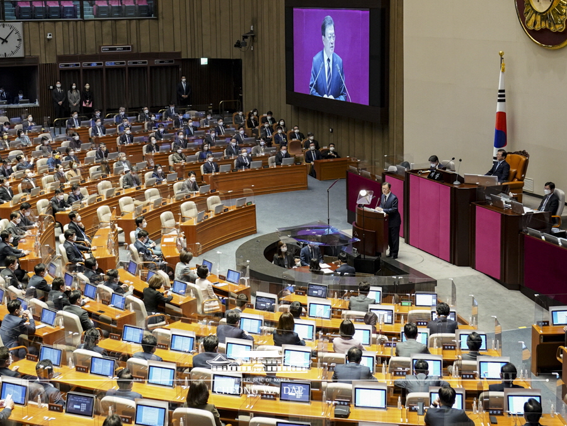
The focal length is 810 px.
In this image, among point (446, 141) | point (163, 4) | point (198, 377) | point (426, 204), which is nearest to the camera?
point (198, 377)

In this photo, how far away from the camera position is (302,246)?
14.6 meters

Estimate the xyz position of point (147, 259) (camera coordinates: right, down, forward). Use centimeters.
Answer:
(-225, 76, 1343)

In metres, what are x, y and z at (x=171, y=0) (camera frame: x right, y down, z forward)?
(-3.96, -7.48, 28.54)

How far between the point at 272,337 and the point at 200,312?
2190 millimetres

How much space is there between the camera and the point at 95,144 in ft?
78.1

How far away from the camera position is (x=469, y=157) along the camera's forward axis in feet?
61.3

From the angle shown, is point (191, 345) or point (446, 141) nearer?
point (191, 345)

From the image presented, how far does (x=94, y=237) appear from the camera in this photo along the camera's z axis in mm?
14644

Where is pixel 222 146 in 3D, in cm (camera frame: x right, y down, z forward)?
(-174, -189, 2319)

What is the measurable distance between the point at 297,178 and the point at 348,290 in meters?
10.2

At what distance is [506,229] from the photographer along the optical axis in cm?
1364

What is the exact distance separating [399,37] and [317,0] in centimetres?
358

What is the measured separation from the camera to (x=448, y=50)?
19.1 metres

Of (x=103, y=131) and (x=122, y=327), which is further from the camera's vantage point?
(x=103, y=131)

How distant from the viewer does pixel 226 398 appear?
25.3 feet

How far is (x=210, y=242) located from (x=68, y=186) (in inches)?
139

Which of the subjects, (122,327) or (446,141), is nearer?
(122,327)

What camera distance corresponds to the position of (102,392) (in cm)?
759

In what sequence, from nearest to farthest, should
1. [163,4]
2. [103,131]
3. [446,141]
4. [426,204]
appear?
[426,204], [446,141], [103,131], [163,4]

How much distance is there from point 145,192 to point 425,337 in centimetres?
883

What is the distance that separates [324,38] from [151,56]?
819 centimetres

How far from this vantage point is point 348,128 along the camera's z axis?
2334 cm
